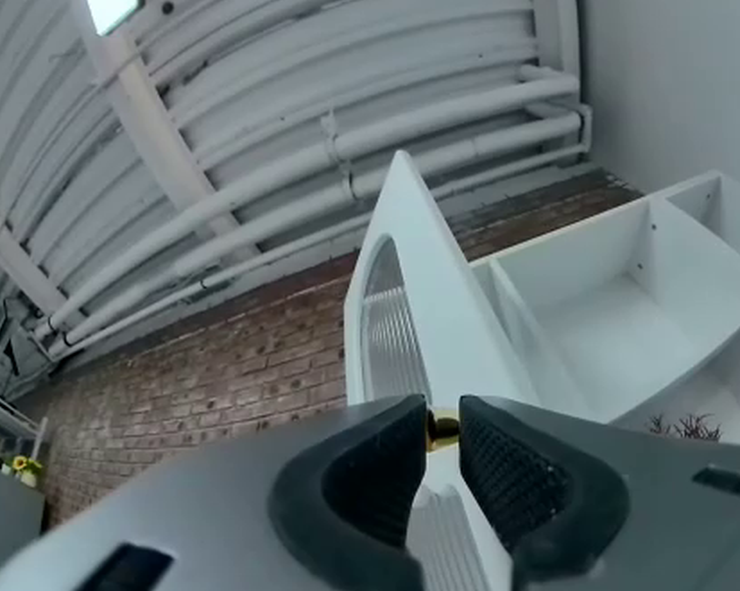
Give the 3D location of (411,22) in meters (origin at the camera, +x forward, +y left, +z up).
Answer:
(0.807, -0.104, 1.147)

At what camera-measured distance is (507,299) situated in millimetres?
416

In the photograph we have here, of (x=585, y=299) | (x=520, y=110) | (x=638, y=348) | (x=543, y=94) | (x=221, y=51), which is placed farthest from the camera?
(x=520, y=110)

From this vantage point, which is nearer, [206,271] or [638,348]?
[638,348]

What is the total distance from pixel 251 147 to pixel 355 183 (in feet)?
2.16

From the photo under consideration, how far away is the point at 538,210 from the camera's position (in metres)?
0.91

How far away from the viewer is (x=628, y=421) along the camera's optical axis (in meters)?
0.25

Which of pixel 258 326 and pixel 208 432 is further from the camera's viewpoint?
pixel 258 326

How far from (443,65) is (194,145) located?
4.138ft

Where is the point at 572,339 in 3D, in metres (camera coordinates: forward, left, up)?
(0.503, -0.448, -0.114)

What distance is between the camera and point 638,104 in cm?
53.4

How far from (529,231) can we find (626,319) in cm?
50.7

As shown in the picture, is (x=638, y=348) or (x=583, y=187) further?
(x=583, y=187)

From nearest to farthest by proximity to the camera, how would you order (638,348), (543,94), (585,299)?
(638,348) < (585,299) < (543,94)

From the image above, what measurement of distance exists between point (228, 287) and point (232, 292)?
0.154ft

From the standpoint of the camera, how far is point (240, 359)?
40.91 inches

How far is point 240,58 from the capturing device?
910 millimetres

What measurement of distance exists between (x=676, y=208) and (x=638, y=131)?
68.7 centimetres

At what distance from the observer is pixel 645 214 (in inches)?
14.81

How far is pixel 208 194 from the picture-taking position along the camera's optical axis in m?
1.29

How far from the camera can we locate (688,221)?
279mm

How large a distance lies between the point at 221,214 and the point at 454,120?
951mm

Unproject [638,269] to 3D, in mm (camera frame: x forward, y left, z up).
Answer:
(460, -654, 46)
